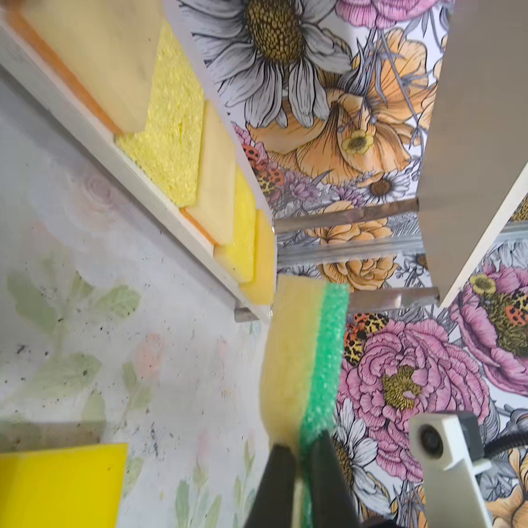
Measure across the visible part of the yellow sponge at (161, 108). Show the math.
Actual size ≈ 12.4 cm
Edges: (155, 183), (168, 25)
Size in pixels = sqrt((168 - 155)^2 + (183 - 25)^2) = 159 px
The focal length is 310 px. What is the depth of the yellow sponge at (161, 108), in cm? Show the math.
Distance from the camera = focal length * actual size / size in pixels = 310 * 12.4 / 159 = 24.2 cm
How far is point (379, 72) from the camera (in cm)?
53.9
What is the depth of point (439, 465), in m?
0.22
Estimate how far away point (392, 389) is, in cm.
74.9
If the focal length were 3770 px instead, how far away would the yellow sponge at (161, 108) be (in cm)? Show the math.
Distance from the camera = focal length * actual size / size in pixels = 3770 * 12.4 / 159 = 294.0 cm
